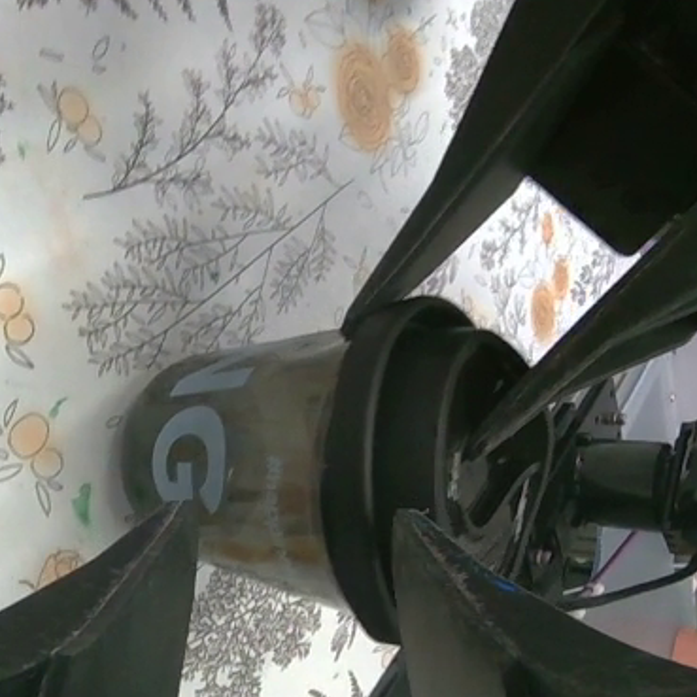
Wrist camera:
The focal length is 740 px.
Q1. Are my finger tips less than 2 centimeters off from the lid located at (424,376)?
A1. Nope.

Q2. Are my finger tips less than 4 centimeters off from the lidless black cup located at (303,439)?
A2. Yep.

